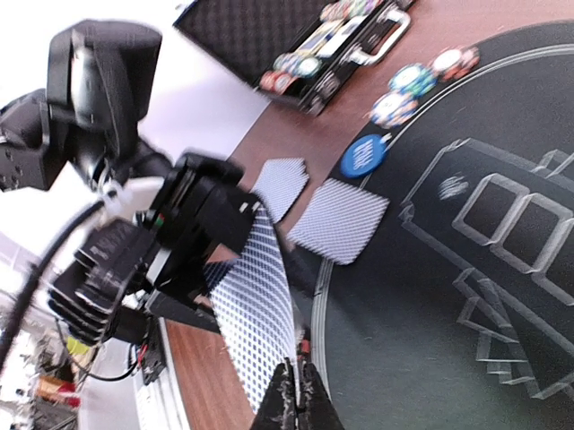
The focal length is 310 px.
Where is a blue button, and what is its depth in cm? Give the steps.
Position in the image: (365, 154)
Edges: (344, 175), (383, 137)
Apparent size = √((383 - 344)² + (175 - 137)²) = 54 px
Physical size ≈ 5.5 cm
Distance from the camera = focal length × physical size / apparent size = 310 × 5.5 / 54 = 31.6 cm
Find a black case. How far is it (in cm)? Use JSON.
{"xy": [244, 33], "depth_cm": 51.0}
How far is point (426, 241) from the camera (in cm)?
20.5
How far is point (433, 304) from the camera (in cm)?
17.8
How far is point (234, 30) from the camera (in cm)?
50.2
